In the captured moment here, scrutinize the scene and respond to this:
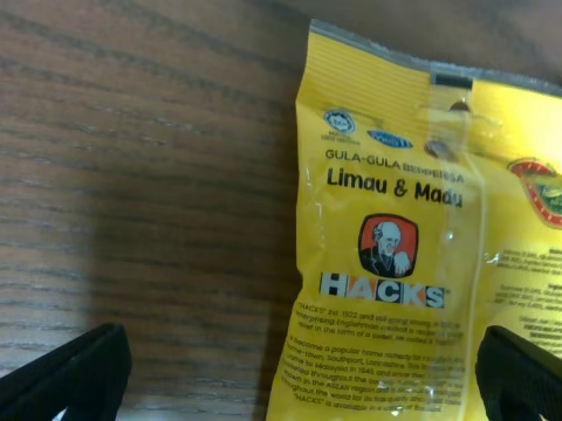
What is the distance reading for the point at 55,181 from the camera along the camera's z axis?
0.115 m

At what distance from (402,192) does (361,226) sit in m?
0.016

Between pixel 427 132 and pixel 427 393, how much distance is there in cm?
7.5

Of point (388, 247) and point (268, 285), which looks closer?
point (388, 247)

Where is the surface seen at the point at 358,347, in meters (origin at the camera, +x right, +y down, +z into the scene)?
(0.020, 0.035, 0.097)

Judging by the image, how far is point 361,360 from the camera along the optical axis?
9.7cm

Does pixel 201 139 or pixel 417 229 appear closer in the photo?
pixel 417 229

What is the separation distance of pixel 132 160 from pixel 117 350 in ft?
0.183

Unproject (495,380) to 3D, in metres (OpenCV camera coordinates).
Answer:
(0.049, 0.039, 0.084)

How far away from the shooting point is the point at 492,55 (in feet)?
0.478

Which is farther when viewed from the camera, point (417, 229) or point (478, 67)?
point (478, 67)

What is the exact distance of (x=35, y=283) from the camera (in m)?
0.112

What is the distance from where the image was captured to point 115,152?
11.8 cm

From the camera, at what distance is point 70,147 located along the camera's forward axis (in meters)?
0.116

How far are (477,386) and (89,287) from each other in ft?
0.376

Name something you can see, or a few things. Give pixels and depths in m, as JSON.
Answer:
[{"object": "yellow sweet packet", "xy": [438, 235], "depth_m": 0.104}]

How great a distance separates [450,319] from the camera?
3.99 inches

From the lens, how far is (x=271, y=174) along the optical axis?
0.127 metres
